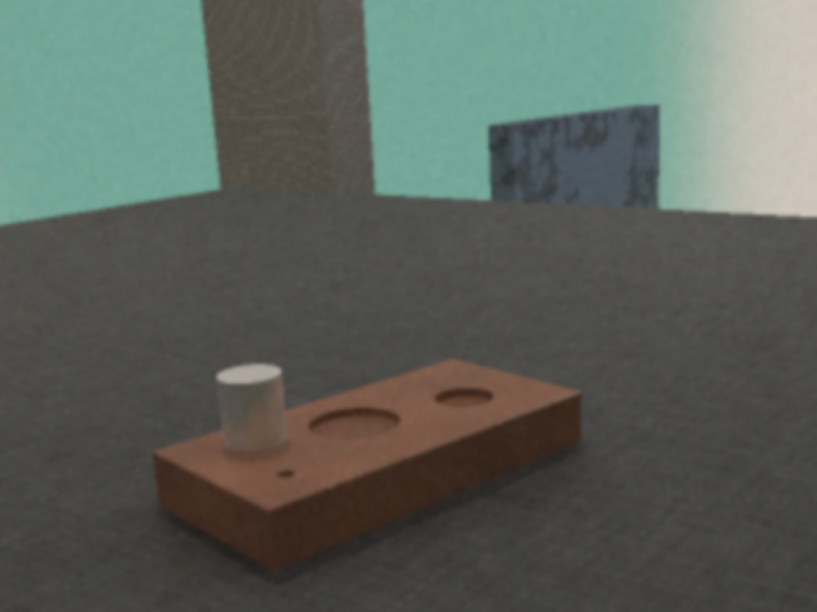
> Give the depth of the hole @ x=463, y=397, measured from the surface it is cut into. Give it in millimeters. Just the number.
4
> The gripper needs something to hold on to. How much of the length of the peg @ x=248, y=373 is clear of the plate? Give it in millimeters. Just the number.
25
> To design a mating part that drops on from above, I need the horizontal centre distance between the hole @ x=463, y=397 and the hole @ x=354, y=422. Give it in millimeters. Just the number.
47
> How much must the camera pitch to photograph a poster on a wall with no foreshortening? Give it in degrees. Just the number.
13
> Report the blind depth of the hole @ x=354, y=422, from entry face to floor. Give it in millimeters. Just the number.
3
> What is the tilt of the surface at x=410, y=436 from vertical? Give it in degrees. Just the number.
88
